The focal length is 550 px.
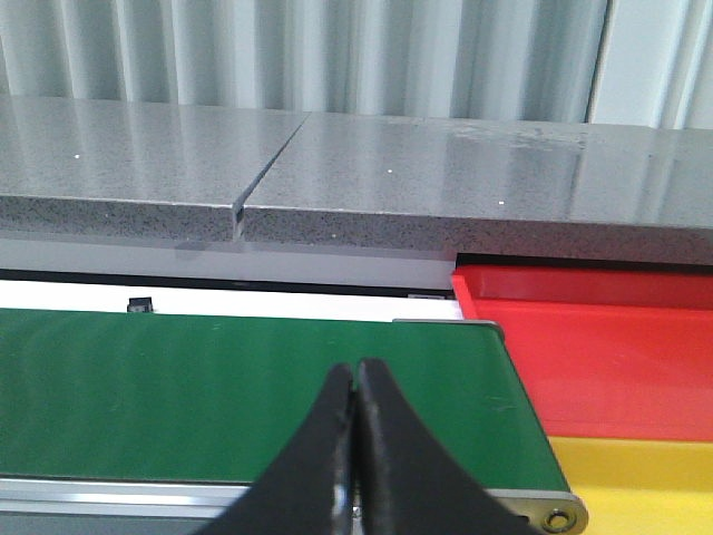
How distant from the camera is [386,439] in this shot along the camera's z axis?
82 mm

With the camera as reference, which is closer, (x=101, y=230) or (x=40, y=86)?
(x=101, y=230)

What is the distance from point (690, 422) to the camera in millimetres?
399

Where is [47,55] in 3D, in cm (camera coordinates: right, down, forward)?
(-57.1, -37.2, 103.2)

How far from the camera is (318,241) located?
54.0 centimetres

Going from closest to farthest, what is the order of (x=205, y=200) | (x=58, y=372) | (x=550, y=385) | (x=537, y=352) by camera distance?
1. (x=58, y=372)
2. (x=550, y=385)
3. (x=537, y=352)
4. (x=205, y=200)

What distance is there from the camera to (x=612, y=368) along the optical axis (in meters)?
0.462

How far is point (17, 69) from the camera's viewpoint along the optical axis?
3.401 feet

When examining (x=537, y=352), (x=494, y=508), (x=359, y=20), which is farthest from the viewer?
(x=359, y=20)

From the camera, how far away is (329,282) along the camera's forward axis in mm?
575

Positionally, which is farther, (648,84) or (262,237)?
(648,84)

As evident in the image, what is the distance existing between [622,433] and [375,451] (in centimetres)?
31.9

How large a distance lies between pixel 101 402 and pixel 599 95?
99.9 centimetres

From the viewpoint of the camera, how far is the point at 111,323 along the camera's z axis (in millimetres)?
371

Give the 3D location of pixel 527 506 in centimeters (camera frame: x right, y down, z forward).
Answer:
(7.8, 11.3, 24.9)

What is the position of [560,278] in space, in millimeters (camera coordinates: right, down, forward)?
(208, 24, 553)

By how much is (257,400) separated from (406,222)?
271 mm

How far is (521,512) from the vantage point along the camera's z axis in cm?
24.9

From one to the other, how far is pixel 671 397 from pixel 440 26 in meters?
0.749

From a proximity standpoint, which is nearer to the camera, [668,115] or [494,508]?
[494,508]

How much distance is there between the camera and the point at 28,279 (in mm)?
581

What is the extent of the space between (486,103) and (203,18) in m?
0.542

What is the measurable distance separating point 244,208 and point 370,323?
0.690 feet
